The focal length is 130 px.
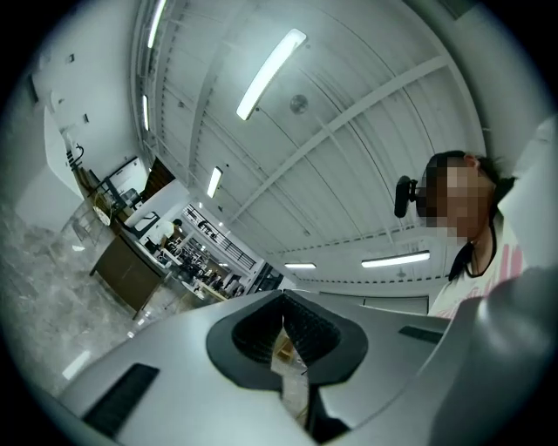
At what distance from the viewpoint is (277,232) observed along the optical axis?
3394mm

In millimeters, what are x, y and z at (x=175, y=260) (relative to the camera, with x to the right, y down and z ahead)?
(-2803, 928, 2906)

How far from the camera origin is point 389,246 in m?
1.96

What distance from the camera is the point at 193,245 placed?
19.812 feet

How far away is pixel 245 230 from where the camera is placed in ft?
14.01

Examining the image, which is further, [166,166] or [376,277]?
[166,166]

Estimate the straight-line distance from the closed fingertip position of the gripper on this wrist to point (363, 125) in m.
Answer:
1.70

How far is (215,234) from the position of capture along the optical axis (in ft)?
20.26

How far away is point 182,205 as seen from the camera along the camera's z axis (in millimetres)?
3479

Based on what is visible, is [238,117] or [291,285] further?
[291,285]

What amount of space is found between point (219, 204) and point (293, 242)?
256.6cm

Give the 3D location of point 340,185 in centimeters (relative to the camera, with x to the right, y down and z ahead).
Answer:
(83.6, -55.4, 171.5)

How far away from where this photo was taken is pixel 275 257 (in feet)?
15.04

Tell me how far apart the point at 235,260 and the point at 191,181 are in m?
4.40

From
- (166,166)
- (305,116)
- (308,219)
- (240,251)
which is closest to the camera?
(305,116)

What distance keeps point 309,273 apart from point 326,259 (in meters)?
1.49

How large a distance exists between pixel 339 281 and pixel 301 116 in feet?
14.22

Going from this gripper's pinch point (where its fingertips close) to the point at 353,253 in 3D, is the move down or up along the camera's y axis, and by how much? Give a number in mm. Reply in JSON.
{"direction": "down", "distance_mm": 534}

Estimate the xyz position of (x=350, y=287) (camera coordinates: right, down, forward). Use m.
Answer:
(2.148, 1.926, 3.542)

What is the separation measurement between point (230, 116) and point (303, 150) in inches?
52.95

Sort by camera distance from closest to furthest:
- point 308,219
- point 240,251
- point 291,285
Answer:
1. point 308,219
2. point 291,285
3. point 240,251

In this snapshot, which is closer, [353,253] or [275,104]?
[275,104]

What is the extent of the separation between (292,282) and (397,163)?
5248mm

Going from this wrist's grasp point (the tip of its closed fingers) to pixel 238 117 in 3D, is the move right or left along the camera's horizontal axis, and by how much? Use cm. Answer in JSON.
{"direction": "left", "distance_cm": 65.0}

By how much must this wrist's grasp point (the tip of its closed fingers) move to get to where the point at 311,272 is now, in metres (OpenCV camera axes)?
(1.026, 1.526, 4.109)

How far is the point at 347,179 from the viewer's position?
159.0 centimetres

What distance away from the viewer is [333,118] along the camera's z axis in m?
1.15
